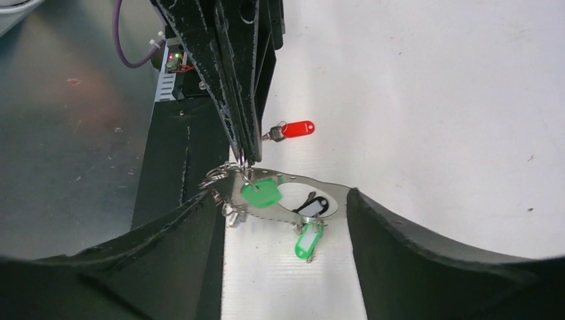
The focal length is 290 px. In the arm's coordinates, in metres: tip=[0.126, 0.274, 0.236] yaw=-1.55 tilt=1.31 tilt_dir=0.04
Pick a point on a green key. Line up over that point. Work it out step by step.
Green key: at (258, 196)
Spot straight below the gripper: (295, 251)
Error right in the picture ≈ -0.018 m
Error up in the picture ≈ 0.012 m
Picture right, in the arm's axes = (cos(yaw), sin(yaw)) = (cos(-1.55), sin(-1.55)) = (0.021, -1.000)
Picture up, in the arm's axes = (-sin(yaw), cos(yaw)) = (1.000, 0.021)
Move = error right × picture right + error up × picture up = -0.018 × (0.021, -1.000) + 0.012 × (1.000, 0.021) = (0.012, 0.018) m
Goal = tip + move = (0.126, 0.274) + (0.012, 0.018) = (0.138, 0.292) m
Length of the move = √(0.012² + 0.018²) = 0.022 m
Lined up to begin with (within 0.02 m)? 0.022 ≥ 0.02, so no
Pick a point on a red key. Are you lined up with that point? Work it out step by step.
Red key: at (297, 129)
Spot straight below the gripper: (295, 251)
Error right in the picture ≈ 0.005 m
Error up in the picture ≈ 0.168 m
Picture right, in the arm's axes = (cos(yaw), sin(yaw)) = (cos(-1.55), sin(-1.55)) = (0.021, -1.000)
Picture up, in the arm's axes = (-sin(yaw), cos(yaw)) = (1.000, 0.021)
Move = error right × picture right + error up × picture up = 0.005 × (0.021, -1.000) + 0.168 × (1.000, 0.021) = (0.168, -0.001) m
Goal = tip + move = (0.126, 0.274) + (0.168, -0.001) = (0.294, 0.273) m
Length of the move = √(0.168² + (-0.001)²) = 0.168 m
Lined up (within 0.02 m)? 0.168 ≥ 0.02, so no
